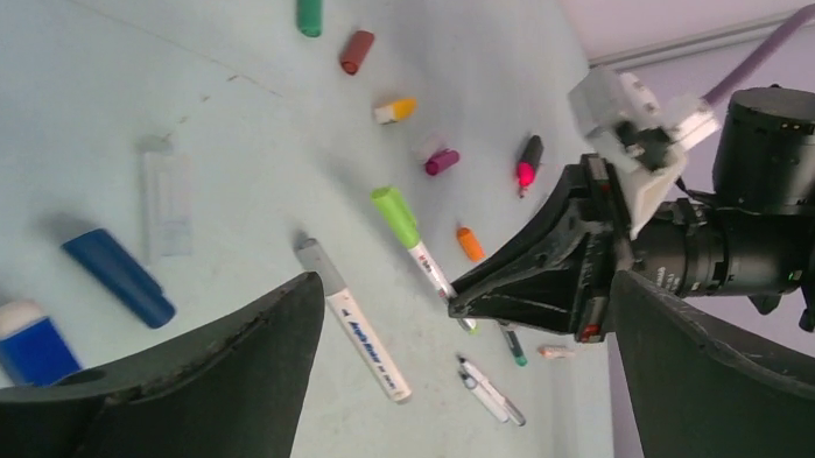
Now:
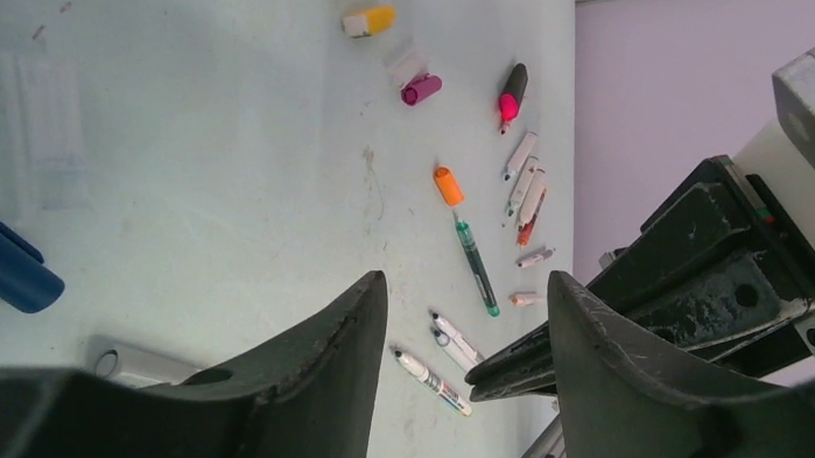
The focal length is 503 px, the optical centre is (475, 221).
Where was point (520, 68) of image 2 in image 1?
[535, 139]
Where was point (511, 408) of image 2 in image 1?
out of view
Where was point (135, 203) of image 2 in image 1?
[221, 253]
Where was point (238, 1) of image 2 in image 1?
[294, 105]
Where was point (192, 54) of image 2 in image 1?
[262, 145]
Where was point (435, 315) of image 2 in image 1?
[462, 359]
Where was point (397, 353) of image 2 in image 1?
[427, 393]
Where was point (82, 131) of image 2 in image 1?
[189, 202]
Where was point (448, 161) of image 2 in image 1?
[469, 222]
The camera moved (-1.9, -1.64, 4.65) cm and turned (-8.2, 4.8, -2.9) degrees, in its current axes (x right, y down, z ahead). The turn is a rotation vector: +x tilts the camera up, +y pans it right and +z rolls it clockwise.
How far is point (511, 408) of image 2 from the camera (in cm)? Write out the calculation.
In image 1: out of view, so can't triangulate
Depth by eye ≈ 51.8 cm
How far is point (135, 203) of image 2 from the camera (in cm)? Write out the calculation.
In image 1: (221, 253)
Lens distortion: small
Corrected for the turn = (221, 253) rotated by (8.2, -4.8, 2.9) degrees = (165, 166)
Disparity in y = 166 - 203 = -37 px
Pixels from centre = 166 - 221 = -55 px
Depth = (focal length · move down - pixels from centre · move ahead) / disparity = (503 · (-1.64) - (-55) · 4.65) / (-37) = (-824.92 - (-255.75)) / (-37) = -569.17 / (-37) = 15.4 cm
